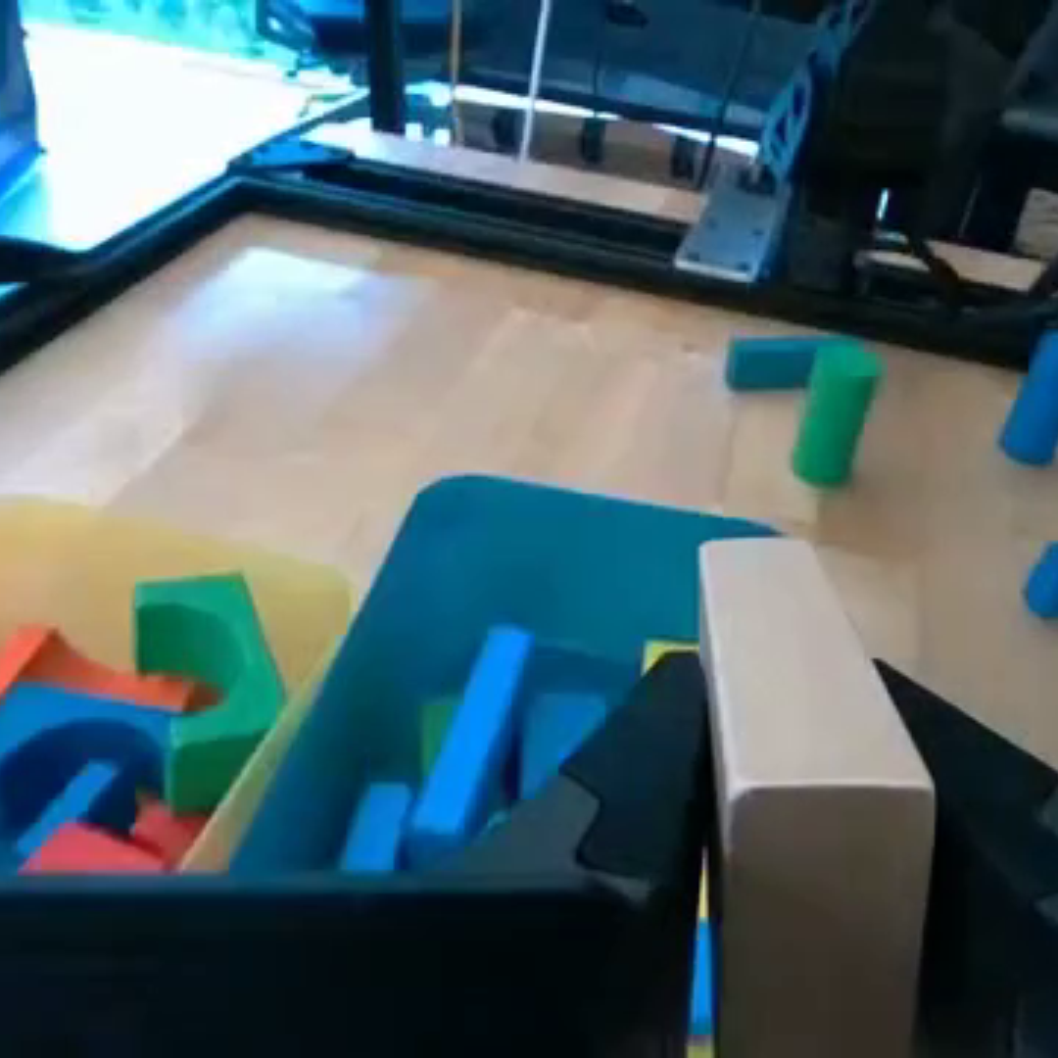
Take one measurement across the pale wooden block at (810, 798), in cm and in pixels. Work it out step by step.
Actual span ≈ 1.5 cm
Edge pixels: (721, 802), (932, 794)
Apparent span = √((932 - 721)² + (802 - 794)²) = 211 px
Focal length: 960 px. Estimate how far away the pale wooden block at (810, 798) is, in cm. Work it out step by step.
Depth = focal length · actual span / apparent span = 960 · 1.5 / 211 = 6.8 cm
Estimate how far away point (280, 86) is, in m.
3.036
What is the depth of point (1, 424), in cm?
41.1
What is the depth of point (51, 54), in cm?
284.8
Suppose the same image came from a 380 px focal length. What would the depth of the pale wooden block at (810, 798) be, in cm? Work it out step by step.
Depth = focal length · actual span / apparent span = 380 · 1.5 / 211 = 2.7 cm
